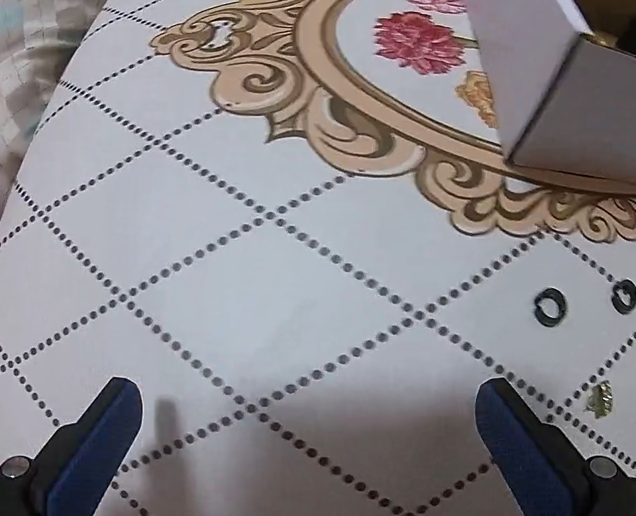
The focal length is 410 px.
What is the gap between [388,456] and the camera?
0.12 m

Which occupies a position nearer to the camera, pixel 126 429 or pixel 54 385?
pixel 126 429

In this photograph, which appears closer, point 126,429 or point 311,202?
point 126,429

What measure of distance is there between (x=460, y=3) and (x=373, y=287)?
16.9 cm

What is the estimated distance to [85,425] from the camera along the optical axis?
0.257 ft

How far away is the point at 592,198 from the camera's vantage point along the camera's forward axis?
142 mm

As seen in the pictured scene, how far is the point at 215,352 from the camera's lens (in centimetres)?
13.0

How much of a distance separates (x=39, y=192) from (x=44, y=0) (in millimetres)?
181

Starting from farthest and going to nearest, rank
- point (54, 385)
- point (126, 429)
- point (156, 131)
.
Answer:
point (156, 131)
point (54, 385)
point (126, 429)

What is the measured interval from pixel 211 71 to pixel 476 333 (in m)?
0.16

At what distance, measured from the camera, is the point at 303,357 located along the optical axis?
0.13m

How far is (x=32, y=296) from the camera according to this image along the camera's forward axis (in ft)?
0.45

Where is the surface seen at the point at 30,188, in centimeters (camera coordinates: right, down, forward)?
(-13.6, -3.3, 15.5)

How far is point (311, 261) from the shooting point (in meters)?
0.14

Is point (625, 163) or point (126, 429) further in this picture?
point (625, 163)

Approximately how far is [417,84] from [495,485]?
0.16m

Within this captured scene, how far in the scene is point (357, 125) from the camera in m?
0.16

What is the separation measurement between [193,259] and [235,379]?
45mm

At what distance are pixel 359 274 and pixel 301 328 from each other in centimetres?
2.6

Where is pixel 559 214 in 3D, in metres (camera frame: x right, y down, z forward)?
(0.096, -0.017, 0.140)

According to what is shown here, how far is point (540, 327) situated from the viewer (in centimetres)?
12.7

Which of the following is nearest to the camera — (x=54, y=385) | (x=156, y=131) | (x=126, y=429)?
(x=126, y=429)

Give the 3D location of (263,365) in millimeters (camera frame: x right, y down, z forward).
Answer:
(-18, 35, 128)
